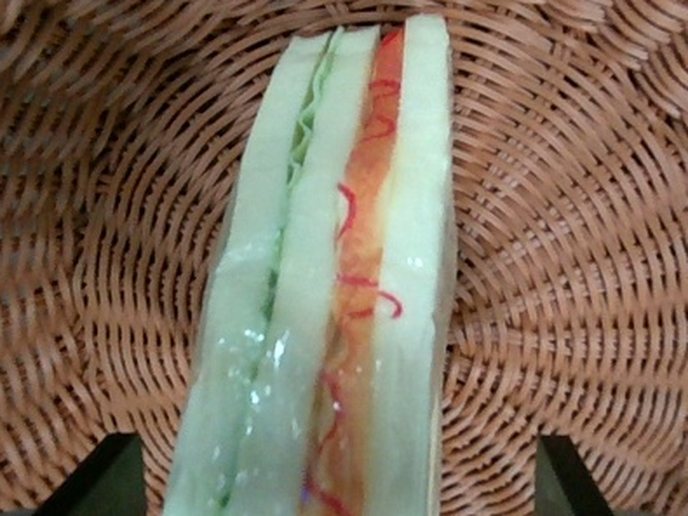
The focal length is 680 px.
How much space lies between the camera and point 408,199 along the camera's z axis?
14.8 cm

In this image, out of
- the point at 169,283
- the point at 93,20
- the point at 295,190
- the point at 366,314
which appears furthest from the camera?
the point at 169,283

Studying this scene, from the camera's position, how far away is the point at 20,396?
23.3cm

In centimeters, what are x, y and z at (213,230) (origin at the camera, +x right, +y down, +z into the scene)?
(-4.2, -0.9, 22.5)

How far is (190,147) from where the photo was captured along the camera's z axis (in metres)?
0.22

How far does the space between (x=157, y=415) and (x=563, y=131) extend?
0.557ft

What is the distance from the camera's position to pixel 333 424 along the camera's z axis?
125mm

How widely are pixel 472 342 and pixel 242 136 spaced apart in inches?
3.87

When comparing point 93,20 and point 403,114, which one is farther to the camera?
point 93,20

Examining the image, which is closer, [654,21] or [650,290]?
[654,21]

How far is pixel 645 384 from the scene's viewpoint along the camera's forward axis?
0.695ft

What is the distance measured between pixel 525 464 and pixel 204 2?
155 millimetres

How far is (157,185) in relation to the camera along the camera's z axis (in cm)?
22.5

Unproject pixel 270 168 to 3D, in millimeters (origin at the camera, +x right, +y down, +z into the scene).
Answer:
(-17, -22, 163)

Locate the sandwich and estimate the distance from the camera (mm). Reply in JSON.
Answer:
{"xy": [324, 384], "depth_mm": 129}

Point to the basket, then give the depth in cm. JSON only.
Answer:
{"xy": [678, 161], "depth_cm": 19.8}

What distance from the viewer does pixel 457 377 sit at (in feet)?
0.72

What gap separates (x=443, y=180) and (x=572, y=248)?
0.07m

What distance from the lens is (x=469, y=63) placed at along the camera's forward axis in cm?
19.7
